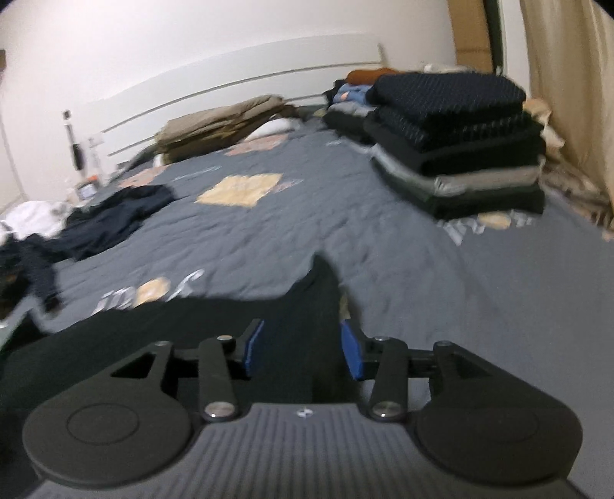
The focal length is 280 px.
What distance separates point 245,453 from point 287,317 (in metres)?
0.24

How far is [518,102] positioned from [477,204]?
0.19 meters

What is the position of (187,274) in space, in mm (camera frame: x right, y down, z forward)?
(-179, 24, 419)

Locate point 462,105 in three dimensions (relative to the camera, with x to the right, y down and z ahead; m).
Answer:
(0.232, -0.224, 0.329)

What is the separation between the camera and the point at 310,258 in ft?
1.29

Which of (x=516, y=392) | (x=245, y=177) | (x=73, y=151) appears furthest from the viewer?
(x=73, y=151)

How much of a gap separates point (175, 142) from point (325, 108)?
80.0 cm

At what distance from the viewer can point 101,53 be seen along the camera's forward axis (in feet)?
3.61

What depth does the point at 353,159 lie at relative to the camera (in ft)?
2.48

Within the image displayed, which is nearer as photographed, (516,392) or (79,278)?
(516,392)

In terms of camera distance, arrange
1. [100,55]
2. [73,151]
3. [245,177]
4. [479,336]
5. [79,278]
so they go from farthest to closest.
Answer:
1. [73,151]
2. [100,55]
3. [245,177]
4. [79,278]
5. [479,336]

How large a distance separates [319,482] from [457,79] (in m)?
0.53

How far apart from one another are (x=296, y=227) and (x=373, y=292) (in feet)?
0.67

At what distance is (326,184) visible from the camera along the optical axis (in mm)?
620

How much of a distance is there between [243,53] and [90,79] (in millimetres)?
1049

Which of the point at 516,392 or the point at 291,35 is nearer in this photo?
the point at 516,392

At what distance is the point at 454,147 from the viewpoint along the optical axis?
360 mm

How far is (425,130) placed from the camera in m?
0.36

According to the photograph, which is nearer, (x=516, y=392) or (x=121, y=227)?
(x=516, y=392)

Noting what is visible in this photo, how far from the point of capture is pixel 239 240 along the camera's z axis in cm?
47.9

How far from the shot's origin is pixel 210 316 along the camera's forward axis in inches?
12.03

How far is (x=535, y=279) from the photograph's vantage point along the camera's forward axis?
271 millimetres

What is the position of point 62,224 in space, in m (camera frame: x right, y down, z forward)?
(-0.920, -0.131, 0.801)
